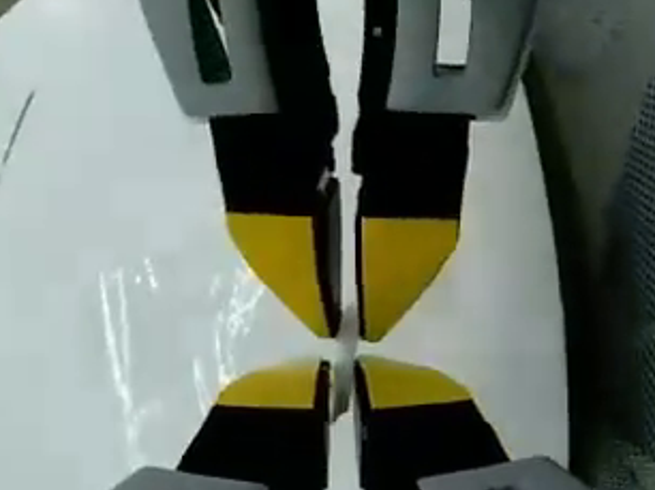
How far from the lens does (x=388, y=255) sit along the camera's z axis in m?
0.11

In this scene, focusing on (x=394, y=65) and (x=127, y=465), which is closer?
(x=394, y=65)

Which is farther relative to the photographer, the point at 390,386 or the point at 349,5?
the point at 349,5

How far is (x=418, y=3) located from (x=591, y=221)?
0.522 ft

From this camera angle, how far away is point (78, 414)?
0.28 meters

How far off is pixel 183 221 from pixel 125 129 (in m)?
0.13

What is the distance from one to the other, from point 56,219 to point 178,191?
0.16 metres

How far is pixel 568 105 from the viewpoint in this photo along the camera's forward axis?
200 millimetres

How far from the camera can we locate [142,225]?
302 millimetres

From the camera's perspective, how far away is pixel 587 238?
18.7 centimetres

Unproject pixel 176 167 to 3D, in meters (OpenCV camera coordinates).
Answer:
(-0.107, -0.052, 0.306)

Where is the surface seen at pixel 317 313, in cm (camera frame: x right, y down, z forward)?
(-0.3, 2.0, 12.9)

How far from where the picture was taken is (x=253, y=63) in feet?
0.28

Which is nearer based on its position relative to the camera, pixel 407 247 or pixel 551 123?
pixel 407 247

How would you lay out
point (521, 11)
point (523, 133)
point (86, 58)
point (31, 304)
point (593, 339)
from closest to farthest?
1. point (521, 11)
2. point (593, 339)
3. point (523, 133)
4. point (31, 304)
5. point (86, 58)

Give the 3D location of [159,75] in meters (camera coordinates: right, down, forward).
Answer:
(-0.150, -0.143, 0.360)

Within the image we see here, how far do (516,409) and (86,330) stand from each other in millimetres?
279

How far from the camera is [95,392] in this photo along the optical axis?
273mm

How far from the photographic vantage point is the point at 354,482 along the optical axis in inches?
7.38

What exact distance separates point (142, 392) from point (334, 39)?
26.0cm

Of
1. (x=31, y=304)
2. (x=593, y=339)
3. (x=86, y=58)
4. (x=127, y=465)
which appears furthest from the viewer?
(x=86, y=58)

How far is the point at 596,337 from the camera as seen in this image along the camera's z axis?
17.2 centimetres

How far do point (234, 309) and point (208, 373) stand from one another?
0.04 meters
